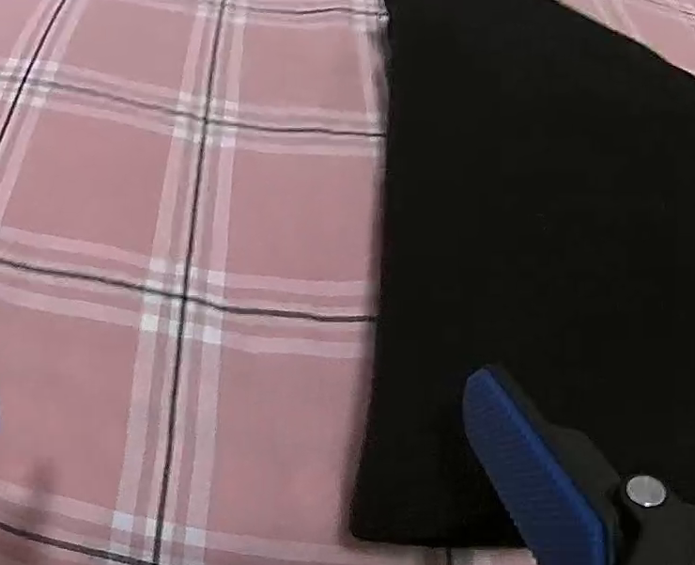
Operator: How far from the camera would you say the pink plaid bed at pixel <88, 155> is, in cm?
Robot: 19.6
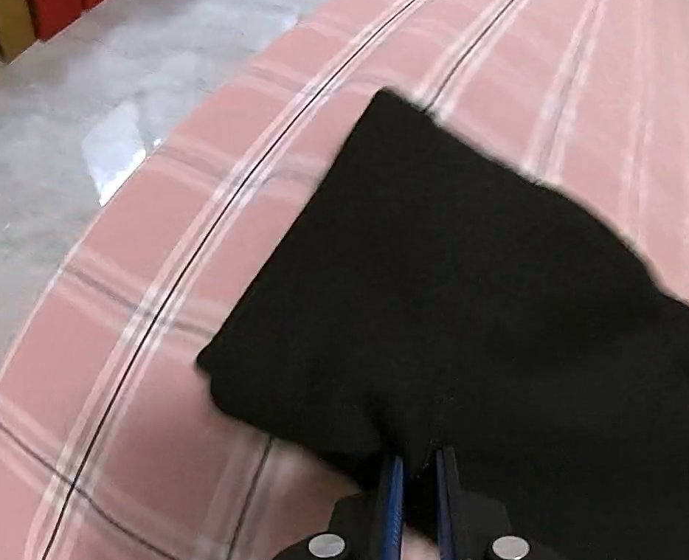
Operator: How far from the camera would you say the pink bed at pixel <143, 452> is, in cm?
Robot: 15.5
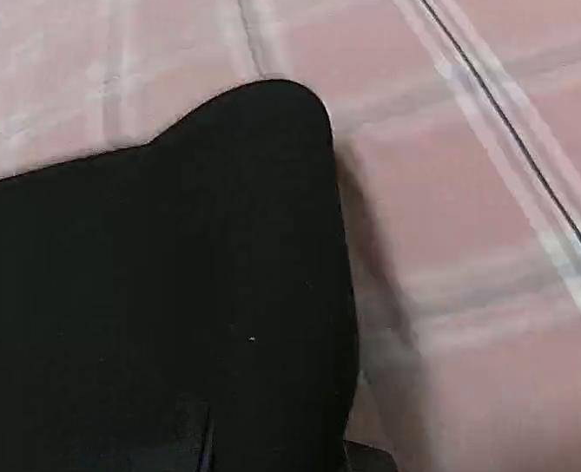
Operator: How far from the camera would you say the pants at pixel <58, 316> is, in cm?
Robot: 20.0
